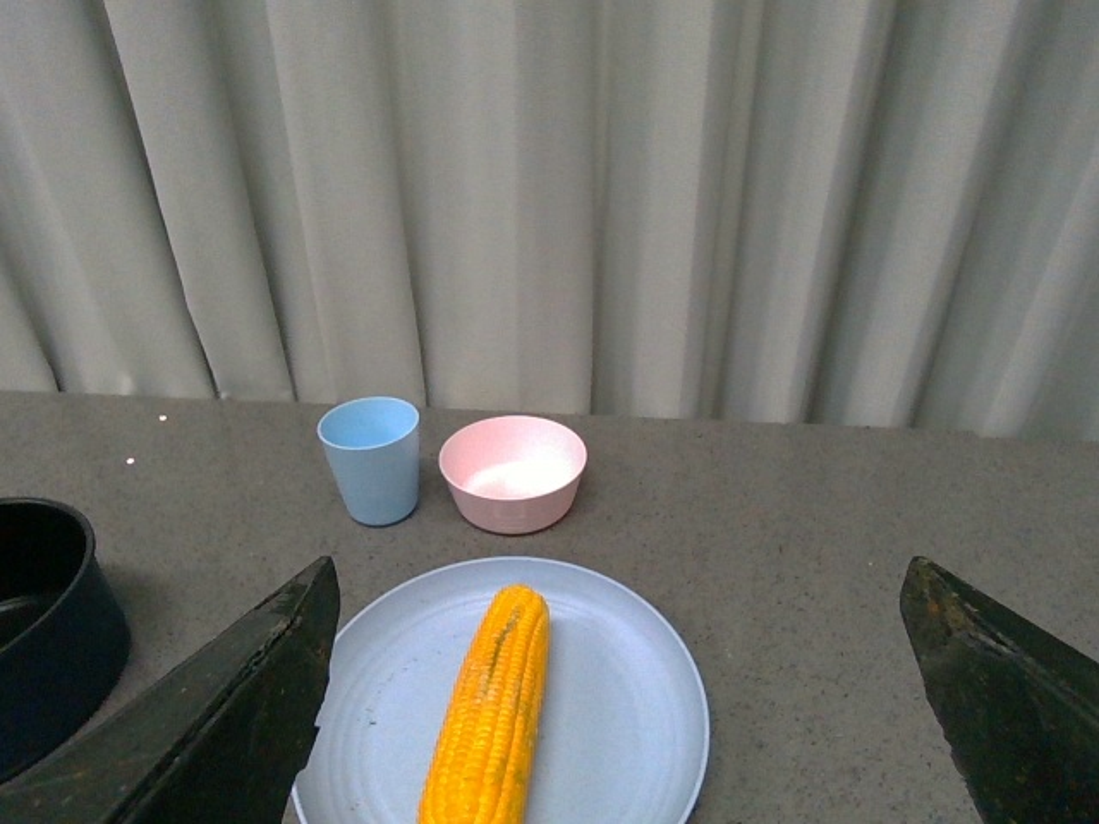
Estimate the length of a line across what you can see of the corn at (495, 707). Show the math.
True size ≈ 4.7 cm
Edges: (450, 700), (538, 715)
Apparent size = √((538 - 450)² + (715 - 700)²) = 89 px
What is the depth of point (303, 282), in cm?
67.7
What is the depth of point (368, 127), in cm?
57.4
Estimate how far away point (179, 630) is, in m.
0.465
